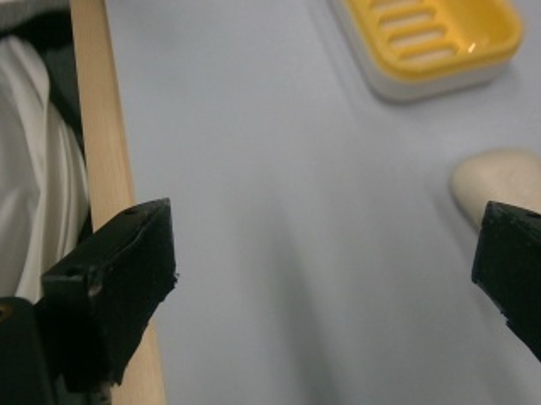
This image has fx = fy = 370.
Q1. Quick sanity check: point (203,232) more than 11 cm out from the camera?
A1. Yep

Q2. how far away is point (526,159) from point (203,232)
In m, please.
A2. 0.178 m

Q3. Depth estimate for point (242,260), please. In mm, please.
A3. 203 mm

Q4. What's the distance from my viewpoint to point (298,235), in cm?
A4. 20.7 cm

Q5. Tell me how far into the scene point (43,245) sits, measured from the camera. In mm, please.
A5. 223 mm

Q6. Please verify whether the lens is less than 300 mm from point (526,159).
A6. Yep

